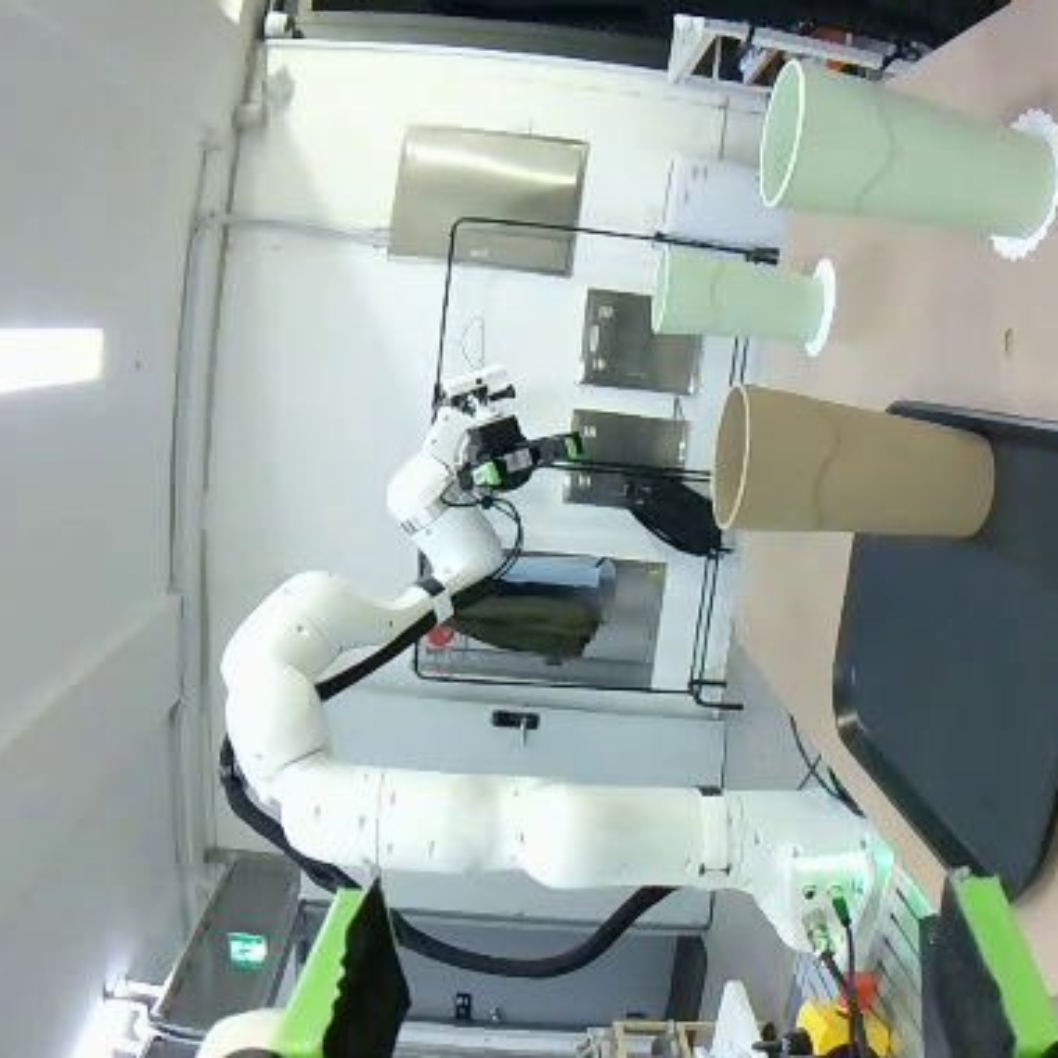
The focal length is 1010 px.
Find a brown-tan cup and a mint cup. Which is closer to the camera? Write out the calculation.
Brown-tan cup: pixel (803, 463), depth ~ 54.6 cm
Mint cup: pixel (853, 148), depth ~ 48.2 cm
Comparison: 48.2 < 54.6
Closer to the camera: mint cup
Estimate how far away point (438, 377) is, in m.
4.160
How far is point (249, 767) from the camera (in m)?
1.023
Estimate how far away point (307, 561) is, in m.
4.327
